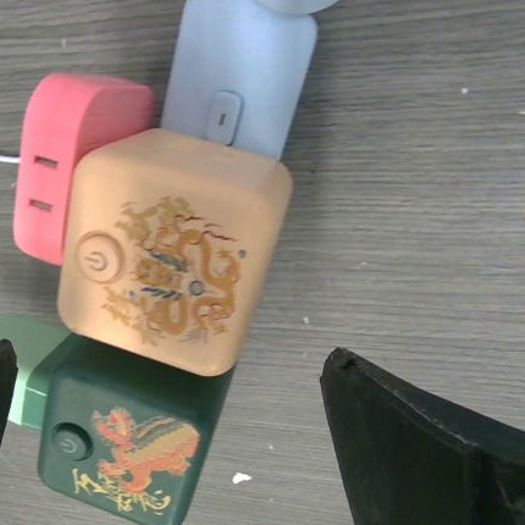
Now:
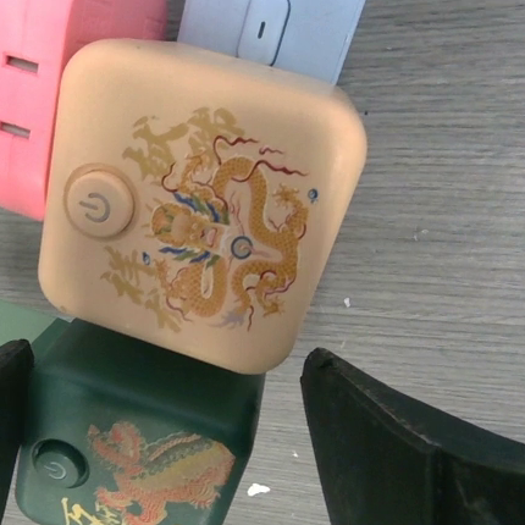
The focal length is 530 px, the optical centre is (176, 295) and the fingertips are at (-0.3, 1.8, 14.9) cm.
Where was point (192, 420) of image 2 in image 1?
[168, 408]
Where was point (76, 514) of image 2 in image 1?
[83, 482]
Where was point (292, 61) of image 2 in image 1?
[247, 142]
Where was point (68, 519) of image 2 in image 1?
[78, 486]
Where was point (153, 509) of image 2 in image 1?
[141, 477]
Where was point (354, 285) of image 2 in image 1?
[311, 306]
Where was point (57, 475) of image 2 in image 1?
[70, 450]
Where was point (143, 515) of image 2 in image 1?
[134, 482]
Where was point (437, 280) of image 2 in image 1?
[376, 302]
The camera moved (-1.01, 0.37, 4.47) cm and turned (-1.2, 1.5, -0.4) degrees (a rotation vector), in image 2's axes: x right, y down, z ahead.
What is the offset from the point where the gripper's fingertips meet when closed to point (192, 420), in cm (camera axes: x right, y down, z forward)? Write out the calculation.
In image 1: (168, 408)
Lens distortion: small
Without the rotation = (168, 408) rotated by (1.2, -1.5, 0.4) degrees = (153, 396)
Shift in x = 153 - 192 = -39 px
Pixels from centre = 153 - 176 = -23 px
Depth = (focal length * move right - pixels from centre * move ahead) / shift = (530 * (-1.01) - (-23) * 4.47) / (-39) = (-535.3 - (-102.81)) / (-39) = -432.49 / (-39) = 11.1 cm
Right of the camera = (x - centre x) * depth / focal length = (192 - 176) * 11.1 / 530 = 0.3 cm
Down from the camera = (y - centre y) * depth / focal length = (420 - 295) * 11.1 / 530 = 2.6 cm
Offset = (right, down, depth) - fingertips = (0.3, 2.6, 11.1) - (-0.3, 1.8, 14.9) = (0.6, 0.8, -3.8) cm
Would the fingertips close on that exact spot? no
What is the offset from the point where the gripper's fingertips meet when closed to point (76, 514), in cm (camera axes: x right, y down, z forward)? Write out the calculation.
In image 1: (83, 482)
Lens distortion: small
Without the rotation = (83, 482) rotated by (1.2, -1.5, 0.4) degrees = (68, 470)
Shift in y = 470 - 514 = -44 px
Pixels from centre = 470 - 295 = 175 px
Depth = (focal length * move down - pixels from centre * move ahead) / shift = (530 * 0.37 - 175 * 4.47) / (-44) = (196.1 - 782.25) / (-44) = -586.15 / (-44) = 13.3 cm
Right of the camera = (x - centre x) * depth / focal length = (76 - 176) * 13.3 / 530 = -2.5 cm
Down from the camera = (y - centre y) * depth / focal length = (514 - 295) * 13.3 / 530 = 5.5 cm
Offset = (right, down, depth) - fingertips = (-2.5, 5.5, 13.3) - (-0.3, 1.8, 14.9) = (-2.2, 3.7, -1.6) cm
Would the fingertips close on that exact spot? maybe
